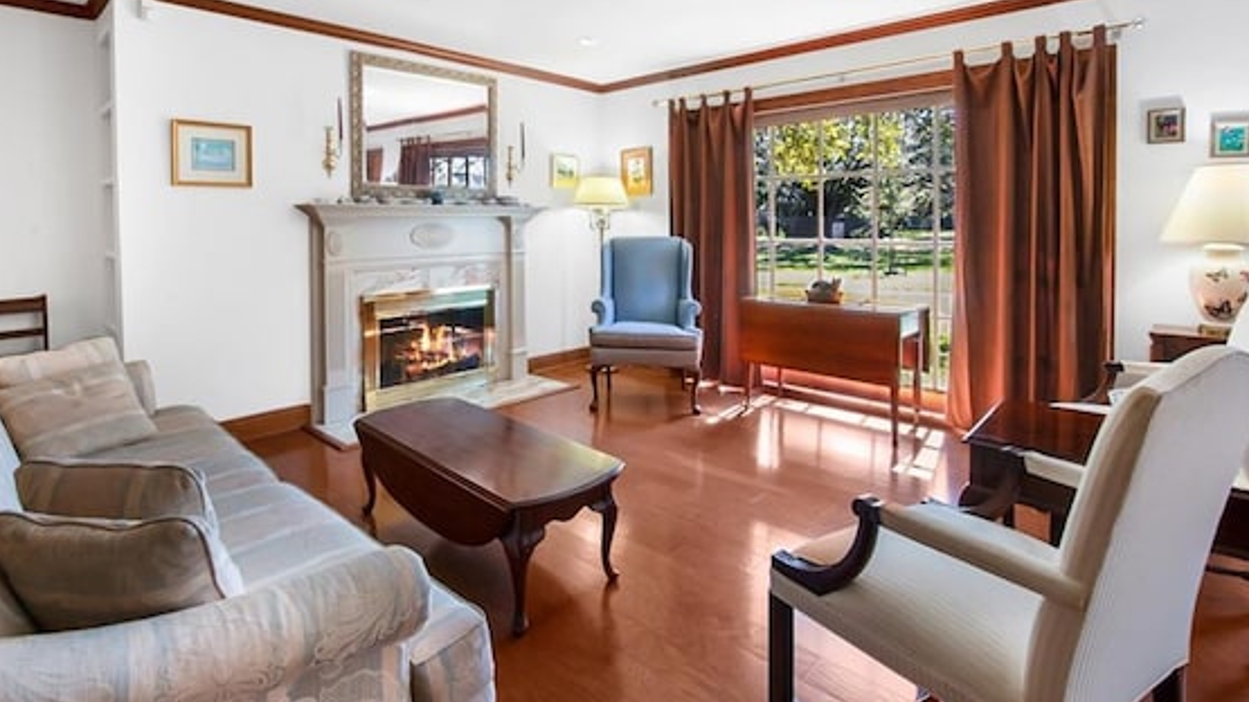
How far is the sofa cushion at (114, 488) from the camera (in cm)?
117.3
